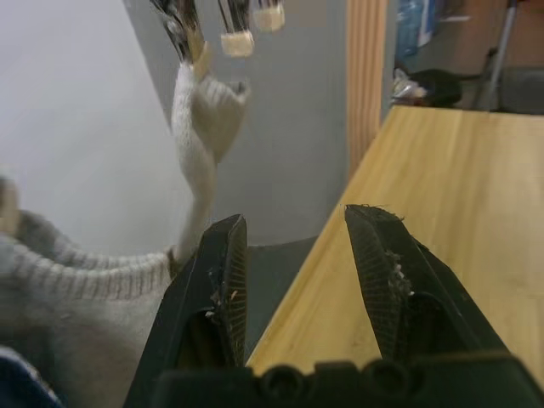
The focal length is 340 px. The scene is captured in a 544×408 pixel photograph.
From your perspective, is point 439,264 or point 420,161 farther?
point 420,161

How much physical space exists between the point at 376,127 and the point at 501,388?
1.485ft

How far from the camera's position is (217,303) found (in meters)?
0.065

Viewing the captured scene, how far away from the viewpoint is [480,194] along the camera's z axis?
0.341 metres

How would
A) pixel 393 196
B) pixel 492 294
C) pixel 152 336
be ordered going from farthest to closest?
pixel 393 196
pixel 492 294
pixel 152 336

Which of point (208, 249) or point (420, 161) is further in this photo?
point (420, 161)

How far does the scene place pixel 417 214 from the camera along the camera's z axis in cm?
33.1

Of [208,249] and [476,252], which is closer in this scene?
[208,249]

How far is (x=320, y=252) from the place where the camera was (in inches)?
12.48

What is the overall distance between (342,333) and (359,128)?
0.307 meters

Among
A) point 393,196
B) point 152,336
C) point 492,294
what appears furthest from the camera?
point 393,196

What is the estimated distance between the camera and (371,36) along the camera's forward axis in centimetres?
40.7

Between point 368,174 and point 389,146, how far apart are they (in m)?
0.069

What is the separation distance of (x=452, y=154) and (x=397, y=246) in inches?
15.11

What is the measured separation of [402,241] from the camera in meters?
0.076

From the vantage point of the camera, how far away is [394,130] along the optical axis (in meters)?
0.467

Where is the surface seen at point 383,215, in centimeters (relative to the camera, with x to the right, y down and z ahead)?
(2.9, 0.3, 8.8)

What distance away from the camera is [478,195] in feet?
1.116

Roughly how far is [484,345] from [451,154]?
0.394 metres

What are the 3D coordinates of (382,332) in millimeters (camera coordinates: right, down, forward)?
(25, 30, 76)

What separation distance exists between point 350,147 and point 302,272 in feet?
0.847

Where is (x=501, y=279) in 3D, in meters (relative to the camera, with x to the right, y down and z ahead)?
(0.180, 0.061, 0.265)

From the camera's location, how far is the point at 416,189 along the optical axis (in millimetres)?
360
